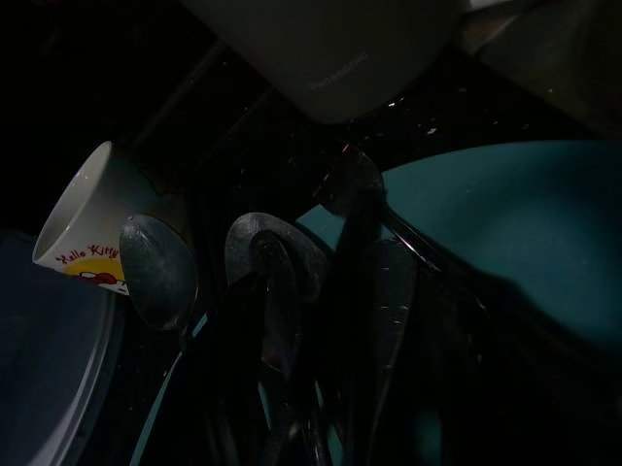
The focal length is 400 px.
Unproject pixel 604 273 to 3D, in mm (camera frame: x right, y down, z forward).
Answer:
(68, 10, 91)

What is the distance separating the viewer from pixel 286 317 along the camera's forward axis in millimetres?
124

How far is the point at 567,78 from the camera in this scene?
0.631 feet

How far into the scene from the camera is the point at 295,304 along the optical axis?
12.5cm

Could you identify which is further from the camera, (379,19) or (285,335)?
(379,19)

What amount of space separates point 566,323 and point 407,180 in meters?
0.063

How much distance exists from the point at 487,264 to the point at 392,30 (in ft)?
0.421

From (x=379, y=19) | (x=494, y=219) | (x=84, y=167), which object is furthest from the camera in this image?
(x=84, y=167)

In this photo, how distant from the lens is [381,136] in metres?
0.206

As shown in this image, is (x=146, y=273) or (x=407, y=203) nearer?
(x=407, y=203)

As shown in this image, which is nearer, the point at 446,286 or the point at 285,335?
the point at 446,286

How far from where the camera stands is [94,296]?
0.304 metres

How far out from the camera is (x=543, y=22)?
8.20 inches

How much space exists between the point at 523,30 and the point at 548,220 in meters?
0.163

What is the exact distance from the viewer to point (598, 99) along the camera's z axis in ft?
0.604

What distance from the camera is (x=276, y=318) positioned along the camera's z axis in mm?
126

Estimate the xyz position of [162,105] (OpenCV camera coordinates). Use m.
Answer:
(-0.123, -0.102, 0.326)

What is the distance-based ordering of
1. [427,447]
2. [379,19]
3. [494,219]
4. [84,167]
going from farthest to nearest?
[84,167] > [379,19] > [494,219] > [427,447]

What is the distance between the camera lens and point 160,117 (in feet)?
1.090

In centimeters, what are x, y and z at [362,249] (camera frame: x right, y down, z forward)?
(1.5, 0.6, 12.0)

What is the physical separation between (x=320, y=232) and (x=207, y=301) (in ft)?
0.259

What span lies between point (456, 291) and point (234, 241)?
0.316 ft

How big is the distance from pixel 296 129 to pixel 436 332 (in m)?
0.204
